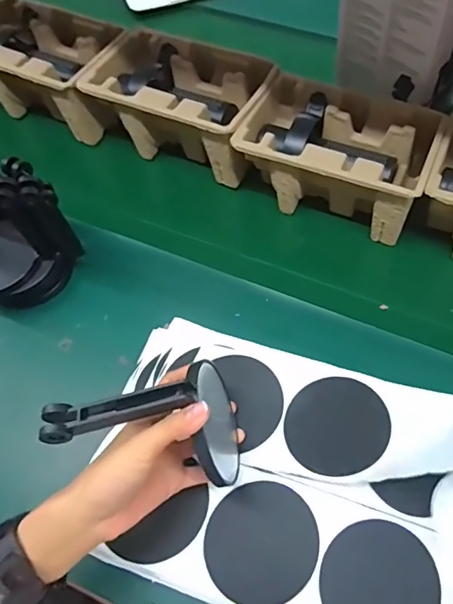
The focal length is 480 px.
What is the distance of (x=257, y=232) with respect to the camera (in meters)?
0.657

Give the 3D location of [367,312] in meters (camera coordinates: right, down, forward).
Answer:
(0.168, 0.013, 0.553)

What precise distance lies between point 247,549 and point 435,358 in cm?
27.1

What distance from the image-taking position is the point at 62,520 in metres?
0.336

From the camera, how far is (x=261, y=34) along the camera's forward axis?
1009mm

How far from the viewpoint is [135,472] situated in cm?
34.0

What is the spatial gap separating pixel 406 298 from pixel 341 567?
31.1cm

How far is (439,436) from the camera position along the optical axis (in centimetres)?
37.8

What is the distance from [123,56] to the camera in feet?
2.220

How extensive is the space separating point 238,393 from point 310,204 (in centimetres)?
29.9

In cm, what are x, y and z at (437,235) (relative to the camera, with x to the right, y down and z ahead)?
(27.0, -8.5, 58.8)

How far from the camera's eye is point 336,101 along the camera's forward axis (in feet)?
1.924

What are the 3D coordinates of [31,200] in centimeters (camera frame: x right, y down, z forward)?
(-18.7, -9.9, 50.1)

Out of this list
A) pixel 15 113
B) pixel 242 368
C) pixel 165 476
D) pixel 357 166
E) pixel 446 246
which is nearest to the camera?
pixel 165 476

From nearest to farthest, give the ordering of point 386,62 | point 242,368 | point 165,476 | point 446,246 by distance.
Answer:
point 165,476
point 242,368
point 446,246
point 386,62

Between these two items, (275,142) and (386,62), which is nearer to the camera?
(275,142)

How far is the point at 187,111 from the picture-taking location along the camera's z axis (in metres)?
0.596

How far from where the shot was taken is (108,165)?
792 millimetres

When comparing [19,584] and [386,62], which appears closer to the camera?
[19,584]

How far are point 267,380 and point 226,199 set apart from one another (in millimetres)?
310

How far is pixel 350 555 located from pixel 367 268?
13.20 inches

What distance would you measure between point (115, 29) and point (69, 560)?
0.666 metres

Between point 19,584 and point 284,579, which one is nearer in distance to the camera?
point 19,584
